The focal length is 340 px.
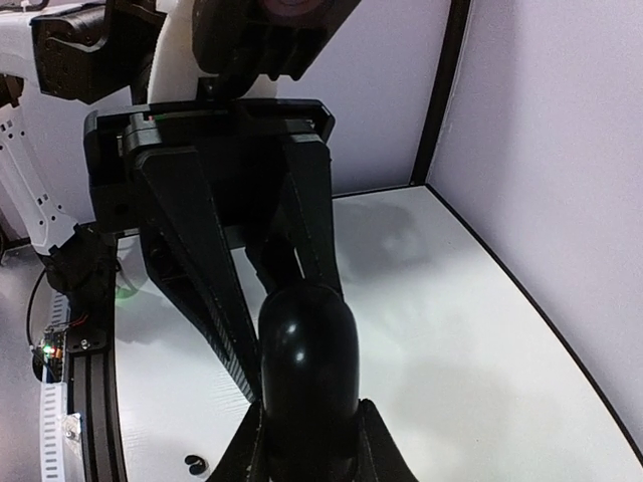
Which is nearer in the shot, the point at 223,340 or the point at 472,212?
the point at 223,340

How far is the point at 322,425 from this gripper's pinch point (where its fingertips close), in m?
0.023

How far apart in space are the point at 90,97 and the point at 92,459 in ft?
1.364

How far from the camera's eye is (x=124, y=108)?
106mm

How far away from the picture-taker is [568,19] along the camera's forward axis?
14.65 inches

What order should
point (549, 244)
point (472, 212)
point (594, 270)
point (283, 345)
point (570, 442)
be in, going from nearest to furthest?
1. point (283, 345)
2. point (570, 442)
3. point (594, 270)
4. point (549, 244)
5. point (472, 212)

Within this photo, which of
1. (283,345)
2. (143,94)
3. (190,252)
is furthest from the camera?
(143,94)

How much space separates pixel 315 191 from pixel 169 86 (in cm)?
6.6

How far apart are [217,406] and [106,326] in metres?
0.219

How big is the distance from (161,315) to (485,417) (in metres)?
0.504

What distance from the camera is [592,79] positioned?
375 millimetres

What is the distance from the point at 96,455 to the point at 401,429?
0.394m

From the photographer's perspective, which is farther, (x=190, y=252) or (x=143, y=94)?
(x=143, y=94)

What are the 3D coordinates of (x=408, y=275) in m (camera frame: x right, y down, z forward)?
(0.170, 0.060, 0.595)

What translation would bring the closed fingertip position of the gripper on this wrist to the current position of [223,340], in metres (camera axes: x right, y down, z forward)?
(-0.027, -0.022, 0.005)

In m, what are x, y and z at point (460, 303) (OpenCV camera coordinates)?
(0.256, 0.107, 0.552)

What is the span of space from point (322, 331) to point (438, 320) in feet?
1.657

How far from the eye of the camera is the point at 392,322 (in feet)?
1.695

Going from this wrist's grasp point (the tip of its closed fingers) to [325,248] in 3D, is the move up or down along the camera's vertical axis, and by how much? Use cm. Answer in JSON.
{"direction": "up", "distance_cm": 5.0}

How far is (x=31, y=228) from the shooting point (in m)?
0.340

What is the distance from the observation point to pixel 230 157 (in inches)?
4.63

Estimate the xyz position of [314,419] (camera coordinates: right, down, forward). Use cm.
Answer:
(0.0, 4.1, 7.2)

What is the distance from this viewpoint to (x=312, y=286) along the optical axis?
0.083m

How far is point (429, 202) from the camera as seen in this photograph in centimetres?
77.6

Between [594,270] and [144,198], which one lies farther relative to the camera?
[594,270]

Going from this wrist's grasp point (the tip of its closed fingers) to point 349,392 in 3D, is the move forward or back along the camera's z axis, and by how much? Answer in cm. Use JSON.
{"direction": "back", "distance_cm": 1.8}

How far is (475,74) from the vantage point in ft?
2.014
